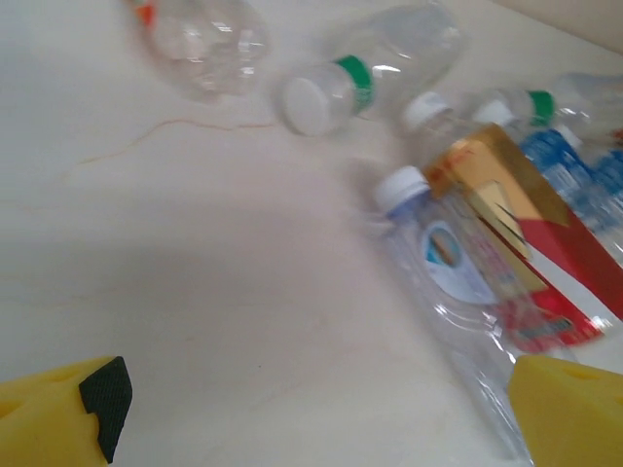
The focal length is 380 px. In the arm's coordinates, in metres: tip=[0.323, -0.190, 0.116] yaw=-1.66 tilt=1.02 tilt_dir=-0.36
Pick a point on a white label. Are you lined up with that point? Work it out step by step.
White label: at (451, 268)
Where the gripper would land if lowered straight down: (230, 409)
Gap right in the picture ≈ 0.131 m
Gap up in the picture ≈ 0.086 m
Picture right, in the arm's axes = (cos(yaw), sin(yaw)) = (cos(-1.66), sin(-1.66)) = (-0.089, -0.996)
Picture up, in the arm's axes = (-sin(yaw), cos(yaw)) = (0.996, -0.089)
Move = gap right * picture right + gap up * picture up = 0.131 * (-0.089, -0.996) + 0.086 * (0.996, -0.089) = (0.074, -0.138) m
New position = tip + move = (0.323, -0.190) + (0.074, -0.138) = (0.397, -0.328) m
Length of the move = sqrt(0.074^2 + (-0.138)^2) = 0.157 m
Lined up (within 0.02 m)? 0.157 >= 0.02, so no
